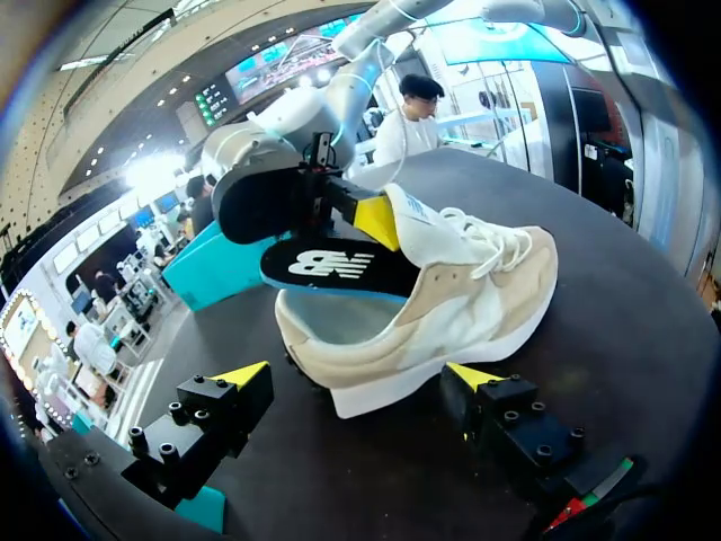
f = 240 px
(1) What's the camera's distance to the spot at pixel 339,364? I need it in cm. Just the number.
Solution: 15.6
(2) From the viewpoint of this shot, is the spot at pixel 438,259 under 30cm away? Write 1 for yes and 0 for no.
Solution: 1
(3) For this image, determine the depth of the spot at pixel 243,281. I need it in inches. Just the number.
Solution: 18.8
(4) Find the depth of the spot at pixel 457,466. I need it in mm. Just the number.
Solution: 124
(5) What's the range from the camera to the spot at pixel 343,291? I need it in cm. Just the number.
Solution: 14.0
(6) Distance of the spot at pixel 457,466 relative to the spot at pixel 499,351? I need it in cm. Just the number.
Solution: 9.7
